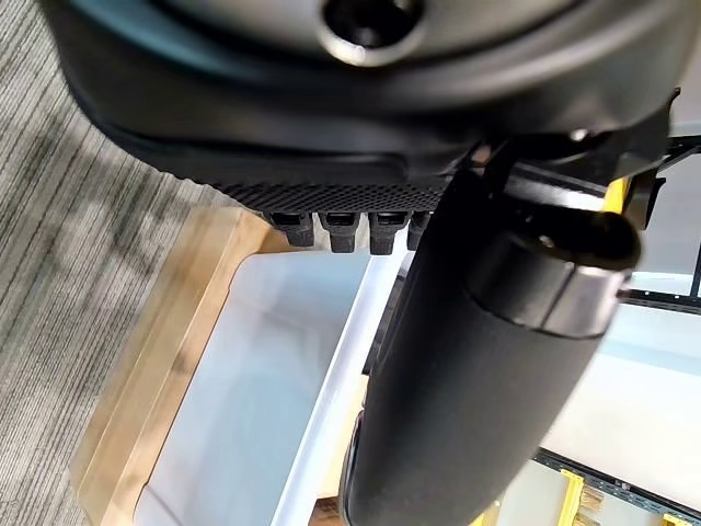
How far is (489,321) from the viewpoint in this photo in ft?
0.17

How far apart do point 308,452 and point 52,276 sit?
0.47m

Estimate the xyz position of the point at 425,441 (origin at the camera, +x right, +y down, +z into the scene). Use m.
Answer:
(0.012, 0.032, 0.065)

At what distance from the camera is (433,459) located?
0.07 m

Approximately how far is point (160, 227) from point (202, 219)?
8.7 cm

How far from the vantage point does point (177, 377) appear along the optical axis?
1.488ft

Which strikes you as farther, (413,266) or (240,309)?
(240,309)

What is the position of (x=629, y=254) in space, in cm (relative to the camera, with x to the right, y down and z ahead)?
(4.1, -0.3, 5.2)

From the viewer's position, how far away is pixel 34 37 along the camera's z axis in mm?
424

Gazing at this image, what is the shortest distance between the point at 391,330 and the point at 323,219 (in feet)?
0.25

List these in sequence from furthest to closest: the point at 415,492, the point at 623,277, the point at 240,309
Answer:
the point at 240,309
the point at 415,492
the point at 623,277

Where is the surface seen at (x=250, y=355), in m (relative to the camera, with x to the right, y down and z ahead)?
(-0.132, 0.090, 0.381)

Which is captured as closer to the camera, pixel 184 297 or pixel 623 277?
pixel 623 277

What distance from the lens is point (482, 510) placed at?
76 millimetres

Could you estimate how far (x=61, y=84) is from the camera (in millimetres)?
453

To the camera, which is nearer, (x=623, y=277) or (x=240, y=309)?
(x=623, y=277)

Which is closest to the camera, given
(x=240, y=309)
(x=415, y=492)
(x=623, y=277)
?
(x=623, y=277)

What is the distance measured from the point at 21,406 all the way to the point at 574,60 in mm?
696

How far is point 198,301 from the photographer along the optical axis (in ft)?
1.52

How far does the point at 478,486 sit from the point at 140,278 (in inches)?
24.55

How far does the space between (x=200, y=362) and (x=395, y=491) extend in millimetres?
447

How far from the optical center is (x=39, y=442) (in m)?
0.48

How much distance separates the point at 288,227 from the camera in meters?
0.14
